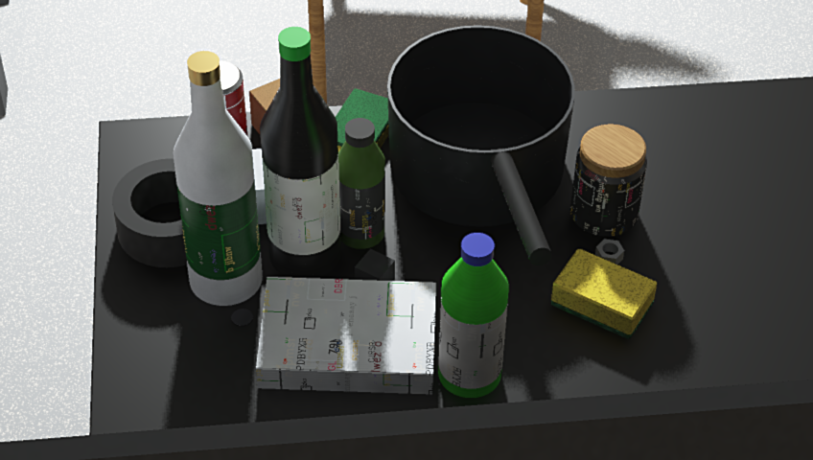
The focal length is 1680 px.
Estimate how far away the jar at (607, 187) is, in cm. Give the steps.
True size ≈ 11.9 cm
Edge pixels: (602, 234), (616, 124)
Apparent size = √((616 - 602)² + (234 - 124)²) = 111 px
Depth = focal length × true size / apparent size = 1680 × 11.9 / 111 = 180.1 cm
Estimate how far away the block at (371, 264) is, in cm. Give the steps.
True size ≈ 3.8 cm
Edge pixels: (357, 264), (394, 264)
Apparent size = 394 - 357 = 37 px
Depth = focal length × true size / apparent size = 1680 × 3.8 / 37 = 172.5 cm
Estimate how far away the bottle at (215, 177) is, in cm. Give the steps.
True size ≈ 7.4 cm
Edge pixels: (176, 181), (253, 175)
Apparent size = √((253 - 176)² + (181 - 175)²) = 77 px
Depth = focal length × true size / apparent size = 1680 × 7.4 / 77 = 161.5 cm
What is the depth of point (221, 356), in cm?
168.0
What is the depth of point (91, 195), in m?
2.979
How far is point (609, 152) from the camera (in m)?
1.733
